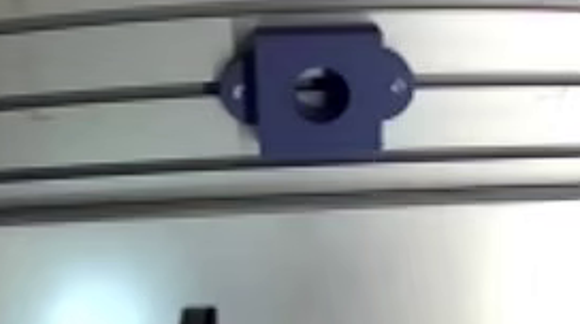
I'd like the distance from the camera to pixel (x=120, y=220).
It's about 52.5 cm away.
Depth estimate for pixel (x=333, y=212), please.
I'd estimate 52.9 cm.
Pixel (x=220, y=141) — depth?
That's 52.1 cm.
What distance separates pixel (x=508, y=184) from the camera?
Its depth is about 53.9 cm.
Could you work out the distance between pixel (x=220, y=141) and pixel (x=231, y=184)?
Just about 3.0 cm.
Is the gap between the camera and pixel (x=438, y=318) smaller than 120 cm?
Yep
